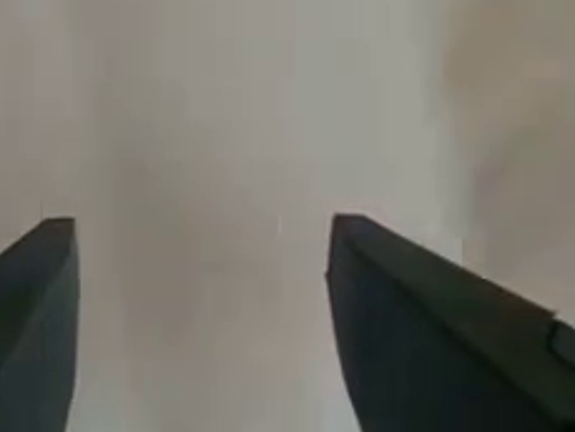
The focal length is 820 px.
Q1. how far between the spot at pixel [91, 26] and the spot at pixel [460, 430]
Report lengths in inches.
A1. 6.7 inches

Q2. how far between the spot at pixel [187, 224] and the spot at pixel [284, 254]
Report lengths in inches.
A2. 1.1 inches

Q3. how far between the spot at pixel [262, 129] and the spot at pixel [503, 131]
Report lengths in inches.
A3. 2.7 inches

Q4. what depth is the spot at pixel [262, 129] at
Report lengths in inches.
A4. 9.0 inches

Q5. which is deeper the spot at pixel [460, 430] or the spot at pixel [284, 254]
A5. The spot at pixel [284, 254]

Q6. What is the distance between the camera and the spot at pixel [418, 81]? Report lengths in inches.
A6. 9.3 inches

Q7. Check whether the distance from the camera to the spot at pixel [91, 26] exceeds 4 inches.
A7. Yes

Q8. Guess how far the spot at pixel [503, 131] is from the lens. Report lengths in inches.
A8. 9.6 inches

